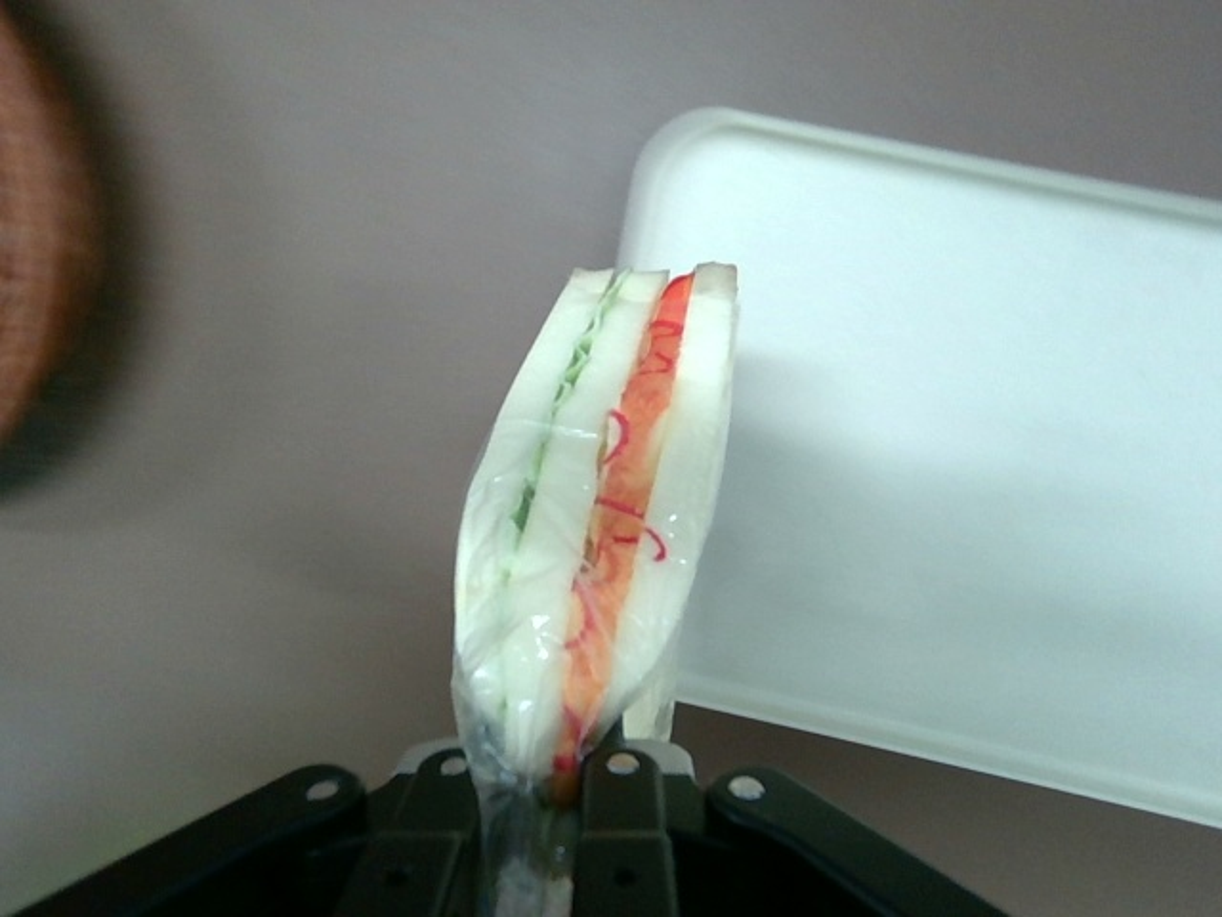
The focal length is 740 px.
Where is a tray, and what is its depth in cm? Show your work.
Pixel: (955, 440)
Edges: (880, 745), (991, 161)
Span in pixels = sqrt((991 - 880)**2 + (745 - 161)**2) = 594 px
True span ~ 27.1 cm
Depth = focal length * true span / span in pixels = 740 * 27.1 / 594 = 33.8 cm
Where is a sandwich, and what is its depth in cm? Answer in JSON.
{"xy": [602, 516], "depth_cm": 13.8}
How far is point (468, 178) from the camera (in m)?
0.327
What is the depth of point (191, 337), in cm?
35.7
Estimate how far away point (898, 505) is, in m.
0.336
